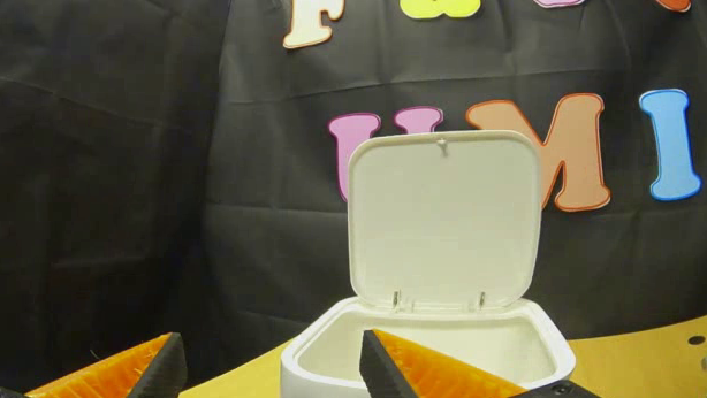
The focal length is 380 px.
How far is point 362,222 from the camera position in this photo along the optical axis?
1.209 ft

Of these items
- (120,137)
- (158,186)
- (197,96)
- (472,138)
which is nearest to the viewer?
(472,138)

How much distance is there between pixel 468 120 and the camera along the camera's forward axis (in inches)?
32.74

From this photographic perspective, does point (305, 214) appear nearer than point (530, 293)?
No

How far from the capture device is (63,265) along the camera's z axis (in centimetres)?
54.0

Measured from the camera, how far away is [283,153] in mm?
1017

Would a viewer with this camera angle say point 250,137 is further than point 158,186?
Yes

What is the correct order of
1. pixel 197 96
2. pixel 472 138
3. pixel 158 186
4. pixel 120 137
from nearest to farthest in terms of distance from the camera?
pixel 472 138, pixel 120 137, pixel 158 186, pixel 197 96

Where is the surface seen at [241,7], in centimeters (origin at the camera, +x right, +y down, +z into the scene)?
(-36.5, -76.0, 106.1)

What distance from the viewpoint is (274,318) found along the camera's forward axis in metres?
1.045

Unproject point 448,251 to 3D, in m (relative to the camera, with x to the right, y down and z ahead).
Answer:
(0.096, 0.060, 0.354)

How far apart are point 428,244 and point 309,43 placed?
0.867 meters

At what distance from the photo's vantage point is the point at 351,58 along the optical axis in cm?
93.7

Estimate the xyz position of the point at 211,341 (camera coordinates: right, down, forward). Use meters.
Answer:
(-0.457, 0.573, 1.102)

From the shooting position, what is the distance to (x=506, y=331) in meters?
0.328

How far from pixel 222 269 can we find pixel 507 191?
97.6 centimetres

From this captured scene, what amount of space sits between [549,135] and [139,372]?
0.877m

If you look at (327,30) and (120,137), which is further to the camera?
(327,30)

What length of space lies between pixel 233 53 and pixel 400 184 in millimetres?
989

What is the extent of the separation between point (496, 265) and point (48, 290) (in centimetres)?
74.1

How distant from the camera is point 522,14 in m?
0.756

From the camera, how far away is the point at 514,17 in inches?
30.17

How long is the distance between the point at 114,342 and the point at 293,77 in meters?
0.952
